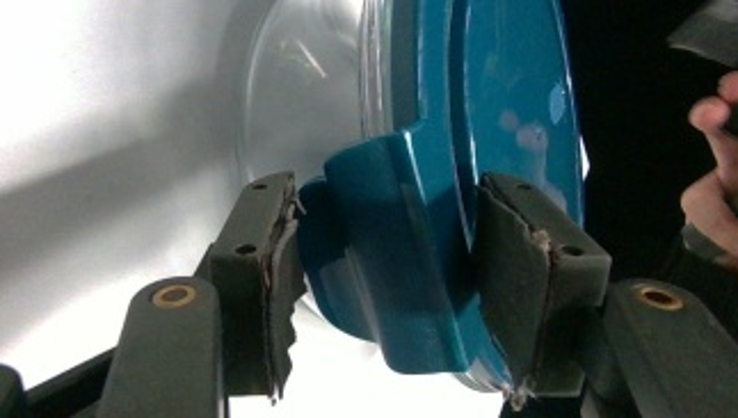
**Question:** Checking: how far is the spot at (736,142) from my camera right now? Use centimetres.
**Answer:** roughly 29.1 centimeters

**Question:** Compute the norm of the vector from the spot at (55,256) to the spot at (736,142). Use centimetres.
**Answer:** roughly 33.7 centimeters

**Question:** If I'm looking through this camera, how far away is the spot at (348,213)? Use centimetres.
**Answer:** roughly 9.5 centimeters

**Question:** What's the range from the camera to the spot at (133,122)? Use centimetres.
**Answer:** roughly 12.6 centimeters

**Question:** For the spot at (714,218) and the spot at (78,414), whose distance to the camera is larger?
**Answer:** the spot at (714,218)

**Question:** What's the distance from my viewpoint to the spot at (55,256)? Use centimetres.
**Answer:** roughly 10.6 centimeters

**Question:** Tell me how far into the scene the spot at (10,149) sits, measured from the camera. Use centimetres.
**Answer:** roughly 10.2 centimeters

